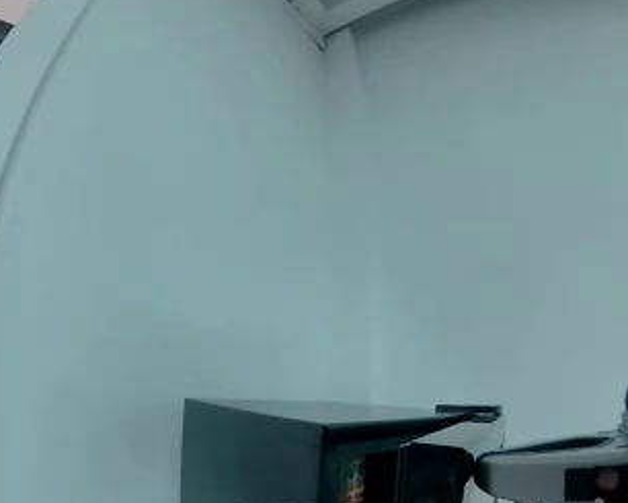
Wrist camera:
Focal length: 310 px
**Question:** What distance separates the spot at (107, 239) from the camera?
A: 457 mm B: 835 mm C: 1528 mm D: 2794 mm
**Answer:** A

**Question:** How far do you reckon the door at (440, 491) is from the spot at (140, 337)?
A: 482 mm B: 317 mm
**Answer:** A

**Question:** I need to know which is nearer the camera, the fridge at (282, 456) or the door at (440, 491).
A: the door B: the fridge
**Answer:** A

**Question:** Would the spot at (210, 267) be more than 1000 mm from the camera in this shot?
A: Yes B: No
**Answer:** B

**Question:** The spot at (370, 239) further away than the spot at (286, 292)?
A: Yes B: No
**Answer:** A

